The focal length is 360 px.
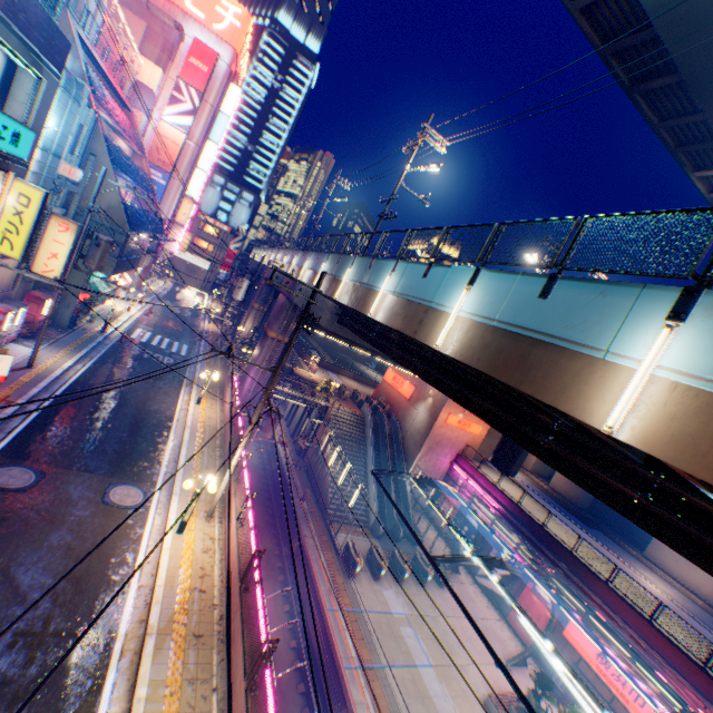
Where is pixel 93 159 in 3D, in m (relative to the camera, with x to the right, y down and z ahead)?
(-15.50, -11.57, 20.97)

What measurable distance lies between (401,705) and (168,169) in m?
48.8

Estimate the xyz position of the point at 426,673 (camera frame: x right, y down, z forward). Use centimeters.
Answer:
(366, 1664, 1872)

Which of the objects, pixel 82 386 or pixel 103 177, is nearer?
pixel 103 177

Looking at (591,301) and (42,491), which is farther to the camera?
(42,491)

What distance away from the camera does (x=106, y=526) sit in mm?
11211

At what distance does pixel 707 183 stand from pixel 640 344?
23970 mm

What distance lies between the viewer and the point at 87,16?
21047mm

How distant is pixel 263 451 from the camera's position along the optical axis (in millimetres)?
34750

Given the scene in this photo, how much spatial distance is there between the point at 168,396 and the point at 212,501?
31.7 feet

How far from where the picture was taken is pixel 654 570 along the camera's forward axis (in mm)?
34000

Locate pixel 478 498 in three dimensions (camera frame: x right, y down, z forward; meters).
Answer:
(9.21, 10.72, 26.91)

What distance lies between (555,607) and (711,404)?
23.9 m

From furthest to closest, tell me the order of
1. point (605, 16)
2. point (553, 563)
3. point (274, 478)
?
point (274, 478)
point (553, 563)
point (605, 16)

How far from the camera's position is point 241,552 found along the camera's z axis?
1077cm

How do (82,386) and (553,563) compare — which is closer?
(82,386)

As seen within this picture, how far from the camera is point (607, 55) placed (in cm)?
1605

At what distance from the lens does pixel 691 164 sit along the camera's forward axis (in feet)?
65.4

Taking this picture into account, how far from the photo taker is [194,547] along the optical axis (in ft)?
38.5

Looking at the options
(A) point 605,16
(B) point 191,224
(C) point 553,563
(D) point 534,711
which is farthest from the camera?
(B) point 191,224

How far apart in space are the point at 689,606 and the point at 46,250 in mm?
51678

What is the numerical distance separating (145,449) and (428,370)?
12.8 m

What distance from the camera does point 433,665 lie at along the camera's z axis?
19.4m
